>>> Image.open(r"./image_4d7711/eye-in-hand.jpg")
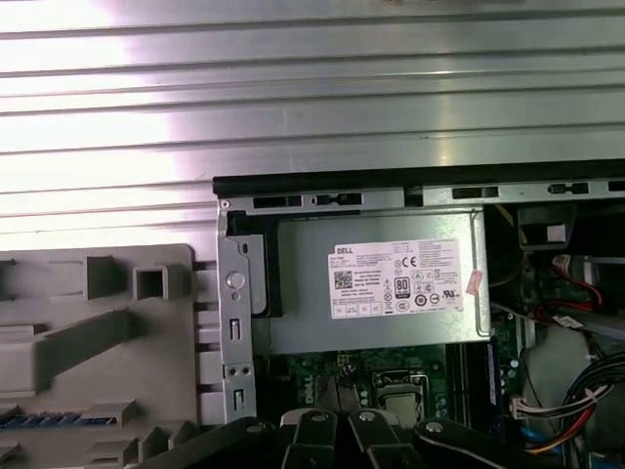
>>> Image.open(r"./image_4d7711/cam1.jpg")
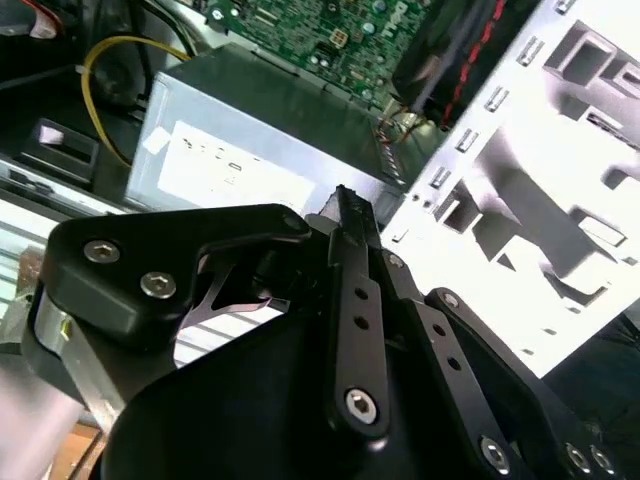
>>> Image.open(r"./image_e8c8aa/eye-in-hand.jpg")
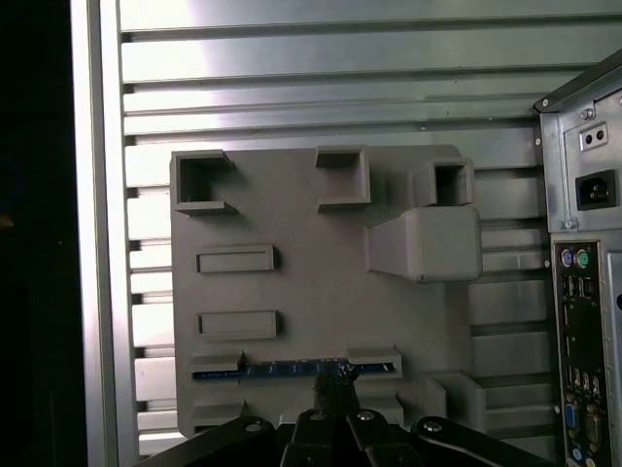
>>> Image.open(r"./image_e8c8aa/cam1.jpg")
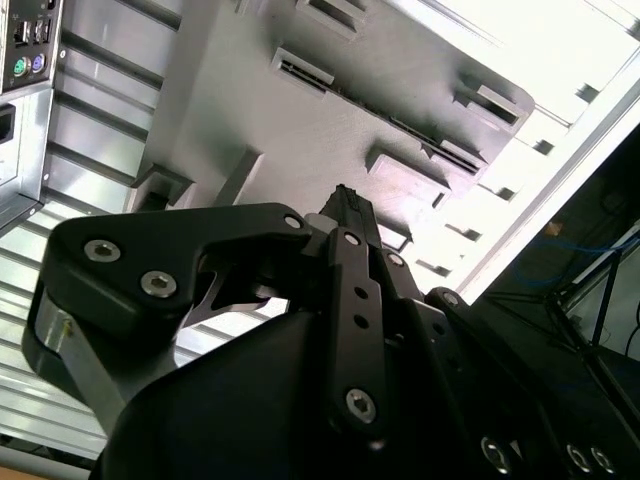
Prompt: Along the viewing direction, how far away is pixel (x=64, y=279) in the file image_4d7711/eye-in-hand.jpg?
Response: 36.7cm

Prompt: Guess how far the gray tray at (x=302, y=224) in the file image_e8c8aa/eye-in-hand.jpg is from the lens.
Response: 28.2cm

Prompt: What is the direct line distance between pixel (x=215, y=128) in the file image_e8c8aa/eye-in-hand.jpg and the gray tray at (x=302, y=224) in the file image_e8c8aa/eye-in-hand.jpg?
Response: 9.9cm

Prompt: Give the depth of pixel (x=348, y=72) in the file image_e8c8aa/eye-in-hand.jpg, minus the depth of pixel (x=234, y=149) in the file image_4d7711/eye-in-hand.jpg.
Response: -8.6cm

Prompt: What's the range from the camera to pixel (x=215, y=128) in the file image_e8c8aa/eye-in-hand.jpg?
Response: 29.1cm

